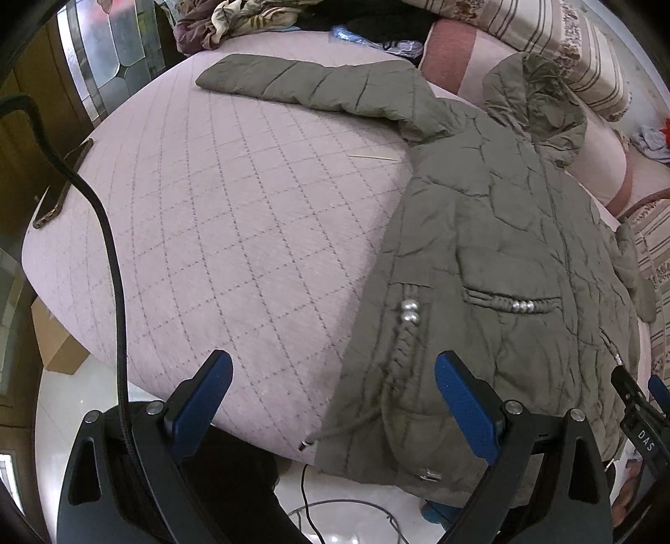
Prompt: Between point (x=514, y=268) and point (x=182, y=360), which is at greater depth?
Response: point (x=514, y=268)

Prompt: Point (x=293, y=221) and point (x=264, y=366): distance? [m] Digits only.
Response: 0.120

Prompt: I need to know if point (x=272, y=229) is closer than 0.3 m to the camera.
Response: yep

Prompt: From the camera, how far is point (x=316, y=185)? [m] Digits only.
Response: 0.235

